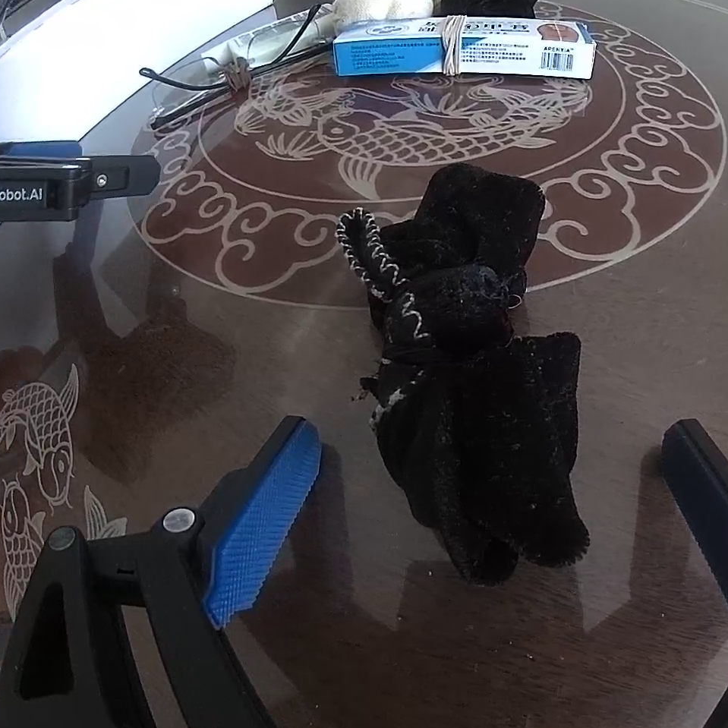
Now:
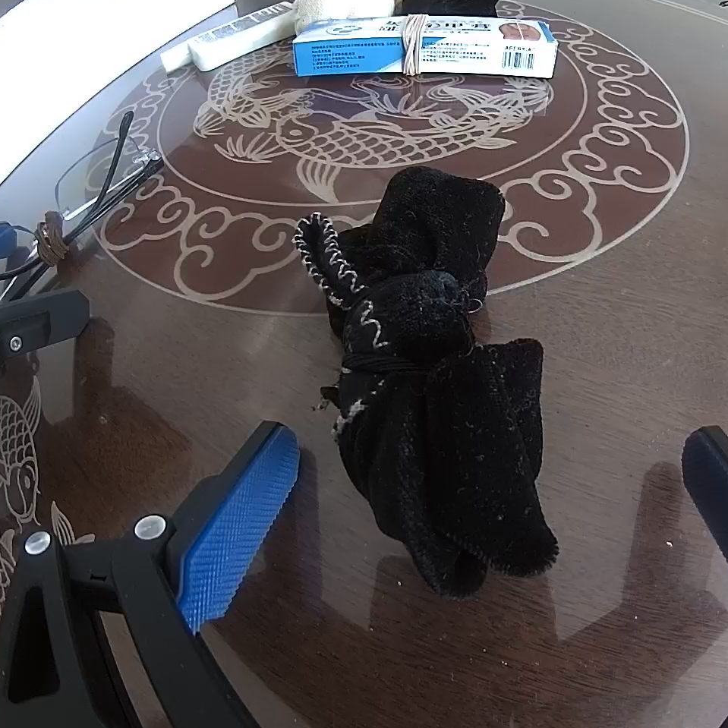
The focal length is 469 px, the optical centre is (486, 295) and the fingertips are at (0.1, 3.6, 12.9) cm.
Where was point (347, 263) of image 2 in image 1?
[389, 257]
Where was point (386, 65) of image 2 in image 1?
[425, 65]
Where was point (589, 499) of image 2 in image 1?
[620, 494]
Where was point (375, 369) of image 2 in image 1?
[414, 360]
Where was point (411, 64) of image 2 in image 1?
[451, 64]
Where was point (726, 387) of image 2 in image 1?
out of view
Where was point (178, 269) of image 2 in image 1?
[220, 262]
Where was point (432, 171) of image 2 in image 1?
[473, 169]
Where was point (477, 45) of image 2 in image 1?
[516, 45]
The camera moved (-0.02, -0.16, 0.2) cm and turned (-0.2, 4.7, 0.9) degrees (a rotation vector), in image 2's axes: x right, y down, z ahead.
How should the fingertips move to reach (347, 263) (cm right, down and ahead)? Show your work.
In image 1: (389, 257)
Lens distortion: small
Corrected for the turn = (389, 257) rotated by (0.2, -4.7, -0.9) degrees = (347, 256)
Shift in y = 256 − 263 = -7 px, too small to triangulate
Depth ≈ 11.0 cm
Right of the camera = (x − centre x) × depth ÷ focal length = (347 − 486) × 11.0 ÷ 469 = -3.3 cm
Down from the camera = (y − centre y) × depth ÷ focal length = (263 − 295) × 11.0 ÷ 469 = -0.8 cm
Offset = (right, down, depth) − fingertips = (-3.3, -0.8, 11.0) − (0.1, 3.6, 12.9) = (-3.4, -4.4, -1.9) cm
Between the fingers? no
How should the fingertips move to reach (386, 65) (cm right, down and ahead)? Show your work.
In image 1: (425, 65)
Lens distortion: too large to triangulate
Depth ≈ 22.6 cm
Right of the camera ≈ -5.4 cm
Down from the camera ≈ -12.3 cm
Offset = (right, down, depth) − fingertips = (-5.4, -12.3, 22.6) − (0.1, 3.6, 12.9) = (-5.5, -15.9, 9.7) cm
Between the fingers? no
